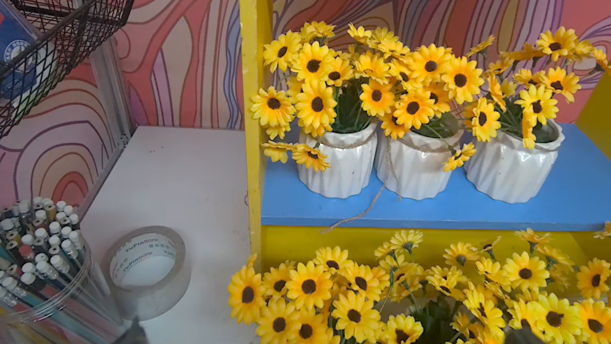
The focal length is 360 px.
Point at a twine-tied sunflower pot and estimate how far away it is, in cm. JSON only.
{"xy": [347, 150], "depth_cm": 37.0}
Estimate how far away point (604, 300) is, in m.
0.349
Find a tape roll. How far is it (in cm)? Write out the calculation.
Location: (144, 268)
Endpoints: (132, 231), (165, 311)
Size in pixels = √((165 - 132)² + (311 - 231)²) = 87 px
Actual size ≈ 10.7 cm
Depth = focal length · actual size / size in pixels = 360 · 10.7 / 87 = 44.3 cm
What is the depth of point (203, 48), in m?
0.668
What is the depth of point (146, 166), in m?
0.629
